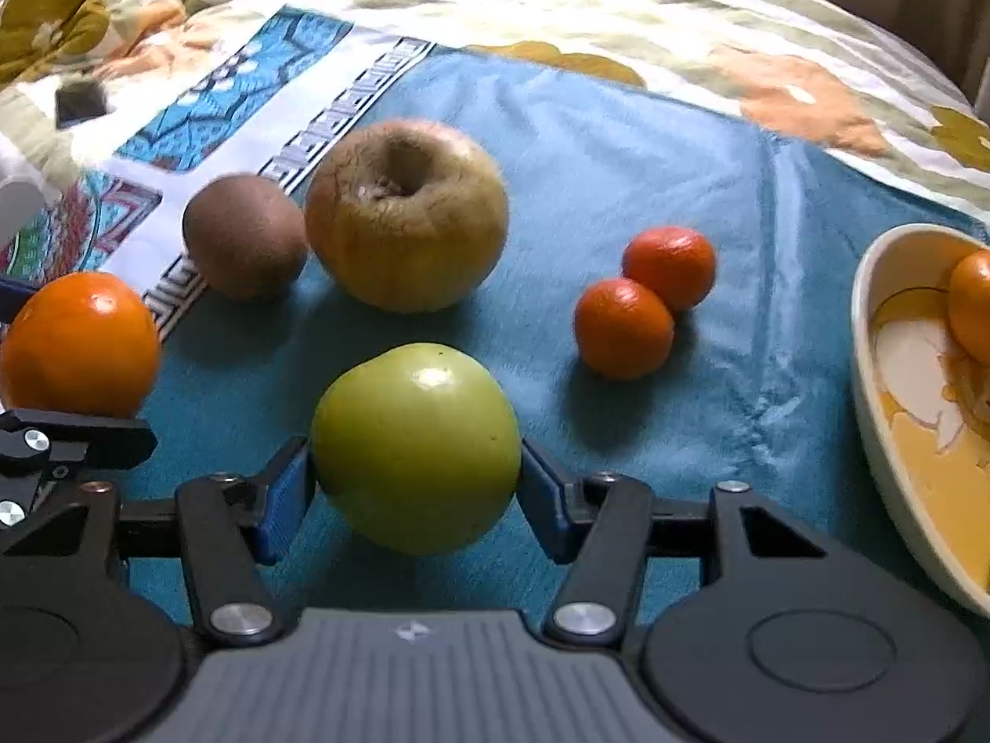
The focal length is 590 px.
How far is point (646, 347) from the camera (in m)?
0.19
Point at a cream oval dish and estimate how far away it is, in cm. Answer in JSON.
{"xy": [896, 409], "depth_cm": 17.9}
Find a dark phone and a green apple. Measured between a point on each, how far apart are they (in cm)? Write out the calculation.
Dark phone: pixel (80, 102), depth ≈ 74.1 cm
Green apple: pixel (415, 445), depth ≈ 11.6 cm
Offset across the image ≈ 60.7 cm
Depth offset = 74.1 − 11.6 = 62.5 cm
Straight-line distance = √(offset across the image² + depth offset²) = √(60.7² + 62.5²) = 87.1 cm
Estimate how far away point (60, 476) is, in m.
0.13
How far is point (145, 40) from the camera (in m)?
0.84
